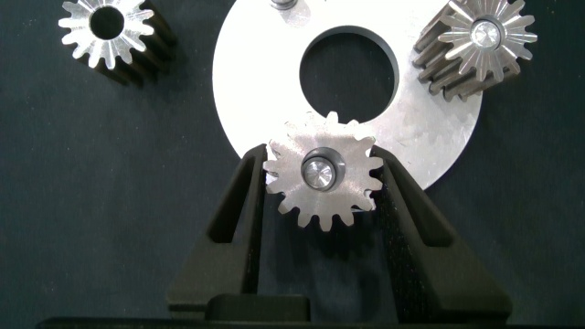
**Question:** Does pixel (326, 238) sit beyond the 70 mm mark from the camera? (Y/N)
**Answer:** Y

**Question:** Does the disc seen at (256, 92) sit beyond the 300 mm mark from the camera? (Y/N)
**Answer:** N

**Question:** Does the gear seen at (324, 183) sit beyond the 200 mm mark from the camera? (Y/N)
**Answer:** N

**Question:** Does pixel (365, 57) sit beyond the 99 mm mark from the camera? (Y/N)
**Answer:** Y

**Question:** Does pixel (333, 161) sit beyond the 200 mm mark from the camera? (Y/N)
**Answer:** N

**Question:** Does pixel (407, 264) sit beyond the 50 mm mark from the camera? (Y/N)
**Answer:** Y

